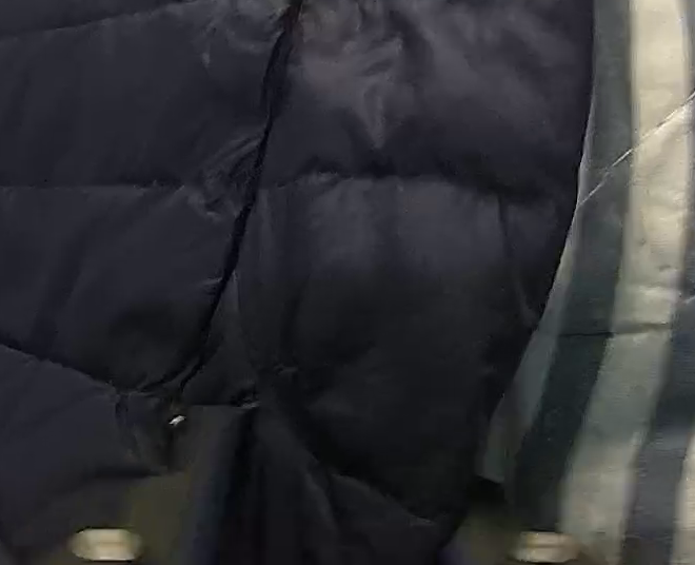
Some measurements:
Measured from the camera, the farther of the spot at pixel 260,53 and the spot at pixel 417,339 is the spot at pixel 260,53.
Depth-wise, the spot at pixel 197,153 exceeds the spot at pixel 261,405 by 2.9 cm.
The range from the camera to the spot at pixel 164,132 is 15.1 cm.
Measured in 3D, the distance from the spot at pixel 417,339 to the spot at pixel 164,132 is 8.5 cm.
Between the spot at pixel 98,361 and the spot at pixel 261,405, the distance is 4.9 cm.
